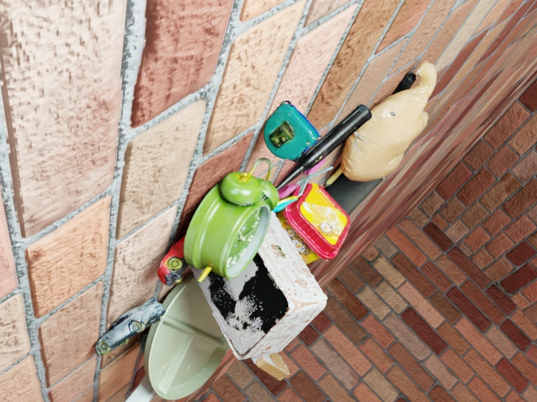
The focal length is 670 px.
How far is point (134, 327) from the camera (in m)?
0.919
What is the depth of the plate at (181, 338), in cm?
108.5
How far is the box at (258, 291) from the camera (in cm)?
95.7
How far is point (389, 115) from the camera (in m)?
1.021
